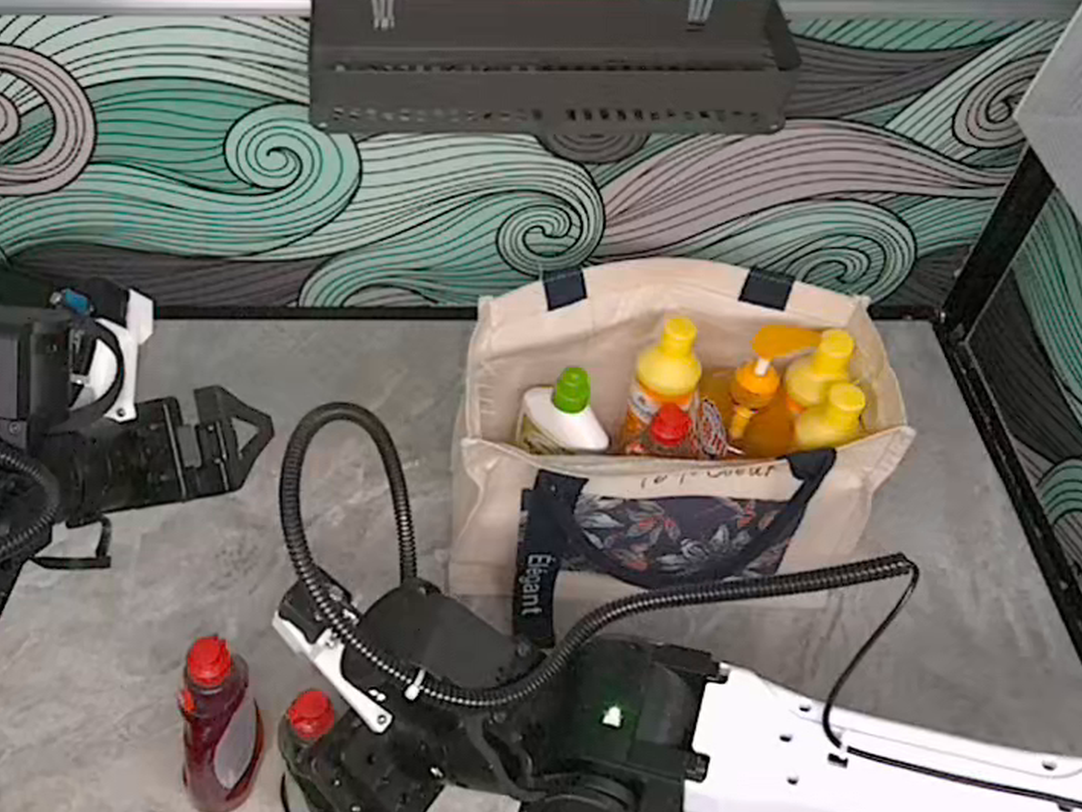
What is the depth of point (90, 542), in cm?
105.3
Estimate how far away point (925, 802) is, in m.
0.447
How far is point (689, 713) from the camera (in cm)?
49.2
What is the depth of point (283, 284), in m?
1.247
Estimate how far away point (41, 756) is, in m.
0.911
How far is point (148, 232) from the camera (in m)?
1.213
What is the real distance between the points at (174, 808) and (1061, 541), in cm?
88.5
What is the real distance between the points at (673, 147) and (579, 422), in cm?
35.8
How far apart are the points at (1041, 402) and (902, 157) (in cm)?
28.9
